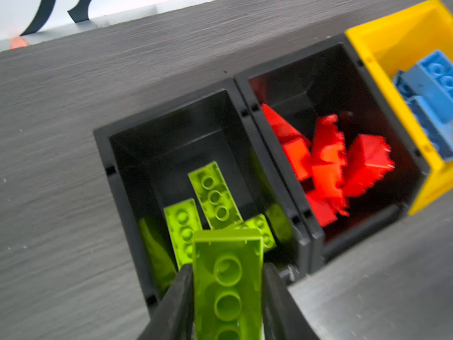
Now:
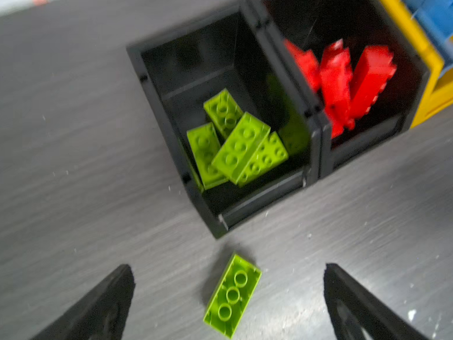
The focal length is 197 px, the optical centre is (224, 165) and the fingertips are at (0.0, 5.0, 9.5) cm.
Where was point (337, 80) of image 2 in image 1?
[330, 176]
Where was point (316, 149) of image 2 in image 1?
[305, 255]
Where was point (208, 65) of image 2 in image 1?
[197, 127]
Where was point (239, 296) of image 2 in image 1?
out of view
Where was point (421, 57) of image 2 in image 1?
[420, 153]
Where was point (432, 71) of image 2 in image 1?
[431, 168]
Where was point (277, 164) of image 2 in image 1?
[266, 251]
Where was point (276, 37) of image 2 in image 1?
[263, 124]
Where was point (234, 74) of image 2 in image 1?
[224, 136]
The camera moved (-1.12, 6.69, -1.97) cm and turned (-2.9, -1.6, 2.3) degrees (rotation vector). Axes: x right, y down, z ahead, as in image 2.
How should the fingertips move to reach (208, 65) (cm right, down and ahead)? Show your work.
In image 1: (197, 127)
Lens distortion: small
Without the rotation = (197, 127) rotated by (2.9, 1.6, -2.3) degrees = (201, 118)
Parallax in y = 118 - 65 = 53 px
Pixels from centre = 118 - 165 = -47 px
Depth = (focal length × move down - pixels from centre × move ahead) / parallax = (197 × 6.69 - (-47) × (-1.97)) / 53 = (1317.93 - 92.59) / 53 = 1225.34 / 53 = 23.1 cm
Right of the camera ≈ -1.9 cm
Down from the camera ≈ -11.1 cm
Offset = (right, down, depth) - fingertips = (-1.9, -11.1, 23.1) - (0.0, 5.0, 9.5) = (-1.9, -16.1, 13.6) cm
Between the fingers? no
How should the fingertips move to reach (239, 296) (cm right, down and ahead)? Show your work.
In image 1: out of view, so can't triangulate
Depth ≈ 19.1 cm
Right of the camera ≈ 1.5 cm
Down from the camera ≈ 11.9 cm
Offset = (right, down, depth) - fingertips = (1.5, 11.9, 19.1) - (0.0, 5.0, 9.5) = (1.5, 6.9, 9.6) cm
Between the fingers? no
